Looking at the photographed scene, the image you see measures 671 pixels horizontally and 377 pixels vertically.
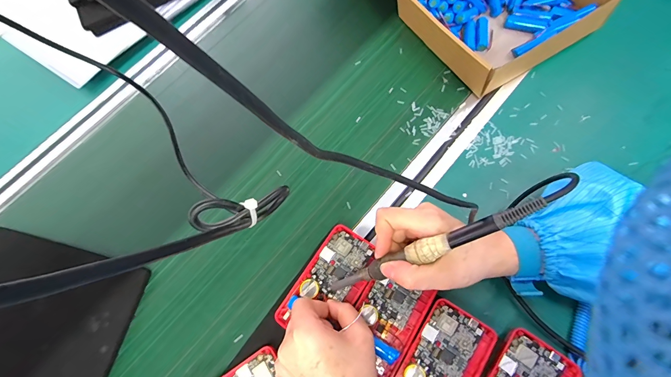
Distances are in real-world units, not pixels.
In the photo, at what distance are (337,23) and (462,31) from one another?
0.218m

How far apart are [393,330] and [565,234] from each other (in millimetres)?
178

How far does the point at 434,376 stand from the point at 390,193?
19.3 cm

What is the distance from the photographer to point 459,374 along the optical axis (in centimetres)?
28.9

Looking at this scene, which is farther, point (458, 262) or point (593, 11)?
point (593, 11)

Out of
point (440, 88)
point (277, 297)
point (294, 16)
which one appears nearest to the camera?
point (277, 297)

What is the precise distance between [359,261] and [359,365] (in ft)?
0.346

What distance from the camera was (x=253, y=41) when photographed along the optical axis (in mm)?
540

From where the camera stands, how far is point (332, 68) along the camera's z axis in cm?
57.2

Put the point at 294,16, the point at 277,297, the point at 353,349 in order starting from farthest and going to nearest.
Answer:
the point at 294,16 > the point at 277,297 > the point at 353,349

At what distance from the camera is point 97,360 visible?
34.7 cm

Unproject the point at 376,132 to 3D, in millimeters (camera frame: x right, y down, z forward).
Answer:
(54, -74, 411)

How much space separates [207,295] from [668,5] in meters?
0.739

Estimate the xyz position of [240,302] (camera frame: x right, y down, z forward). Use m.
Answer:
(-0.112, 0.134, 0.363)

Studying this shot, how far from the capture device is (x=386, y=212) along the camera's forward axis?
0.274 metres

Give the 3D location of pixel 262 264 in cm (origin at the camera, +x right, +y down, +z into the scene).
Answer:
(-8.9, 9.3, 37.8)

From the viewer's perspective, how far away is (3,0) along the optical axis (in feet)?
1.948

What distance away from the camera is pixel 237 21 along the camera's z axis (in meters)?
0.525

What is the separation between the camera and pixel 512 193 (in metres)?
0.356

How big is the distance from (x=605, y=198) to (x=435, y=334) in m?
0.193

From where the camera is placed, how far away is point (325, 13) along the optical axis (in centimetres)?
53.7

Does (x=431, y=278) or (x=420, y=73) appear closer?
(x=431, y=278)

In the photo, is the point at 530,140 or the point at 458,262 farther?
the point at 530,140
